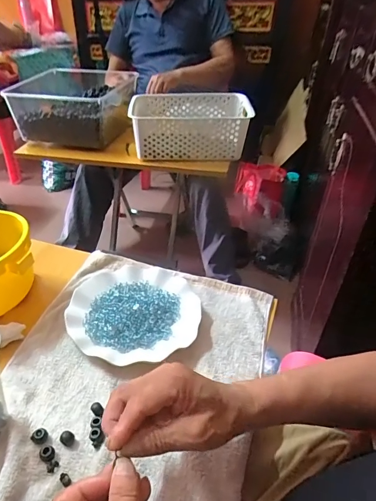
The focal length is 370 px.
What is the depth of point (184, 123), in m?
0.945
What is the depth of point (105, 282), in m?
0.515
